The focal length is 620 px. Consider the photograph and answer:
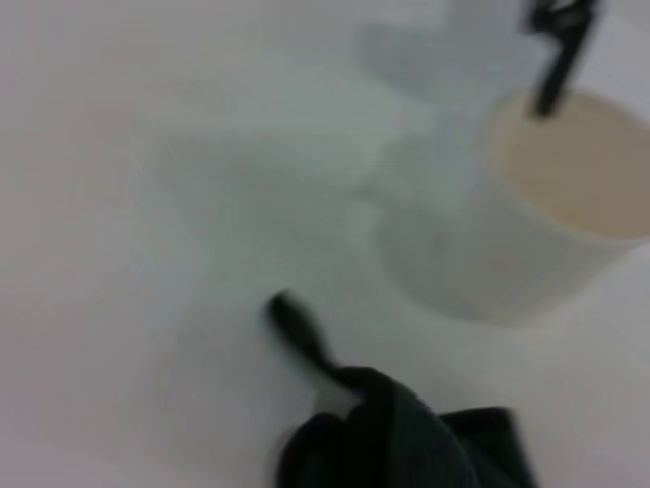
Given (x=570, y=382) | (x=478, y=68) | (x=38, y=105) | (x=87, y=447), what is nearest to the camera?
(x=87, y=447)

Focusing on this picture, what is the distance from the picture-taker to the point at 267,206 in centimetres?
28.1

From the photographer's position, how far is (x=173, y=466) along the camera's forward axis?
0.707ft

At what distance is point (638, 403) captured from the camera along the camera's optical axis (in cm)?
25.1

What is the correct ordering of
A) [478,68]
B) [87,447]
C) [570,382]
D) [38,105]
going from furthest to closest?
[478,68] → [38,105] → [570,382] → [87,447]

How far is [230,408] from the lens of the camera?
0.229 m

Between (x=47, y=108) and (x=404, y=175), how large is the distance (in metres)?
0.173

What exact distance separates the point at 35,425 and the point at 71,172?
113mm

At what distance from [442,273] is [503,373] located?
0.049 m

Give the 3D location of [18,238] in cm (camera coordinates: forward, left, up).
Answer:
(25.5, 12.2, 0.3)

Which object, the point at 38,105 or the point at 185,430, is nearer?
the point at 185,430

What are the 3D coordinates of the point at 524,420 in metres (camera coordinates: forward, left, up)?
(0.241, -0.080, -0.067)

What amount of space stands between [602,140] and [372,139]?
0.381 feet

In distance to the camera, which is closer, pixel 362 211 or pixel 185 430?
pixel 185 430

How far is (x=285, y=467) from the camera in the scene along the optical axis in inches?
8.60

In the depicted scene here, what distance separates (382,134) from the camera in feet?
1.032

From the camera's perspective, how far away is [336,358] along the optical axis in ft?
0.803

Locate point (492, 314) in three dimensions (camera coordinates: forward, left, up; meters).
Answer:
(0.262, -0.073, -0.029)

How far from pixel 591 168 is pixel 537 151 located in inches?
0.78

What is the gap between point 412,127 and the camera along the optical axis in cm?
32.0

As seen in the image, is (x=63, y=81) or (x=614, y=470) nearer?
(x=614, y=470)

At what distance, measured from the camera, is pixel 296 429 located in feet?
0.747

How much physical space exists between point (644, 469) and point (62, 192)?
0.853 feet
